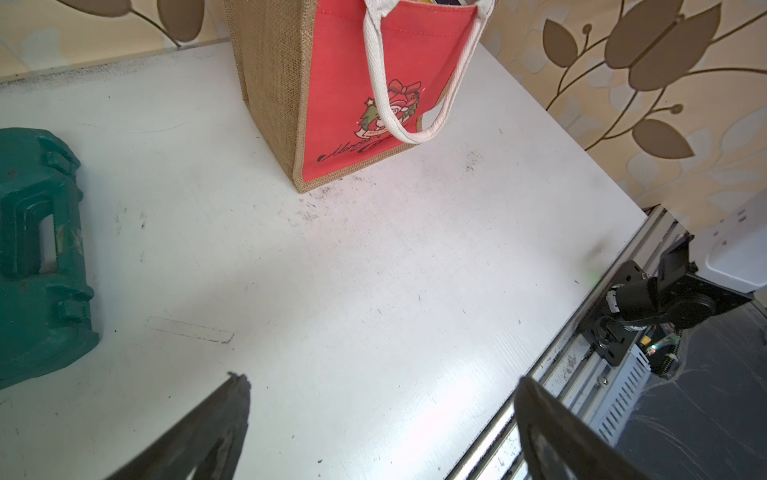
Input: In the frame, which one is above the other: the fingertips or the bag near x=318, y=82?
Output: The bag near x=318, y=82
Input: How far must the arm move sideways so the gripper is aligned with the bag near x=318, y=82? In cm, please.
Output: Left by 6.3 cm
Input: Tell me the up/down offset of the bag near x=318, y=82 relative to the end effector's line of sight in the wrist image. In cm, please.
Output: Up by 9.8 cm
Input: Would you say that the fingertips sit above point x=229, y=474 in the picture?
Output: Yes
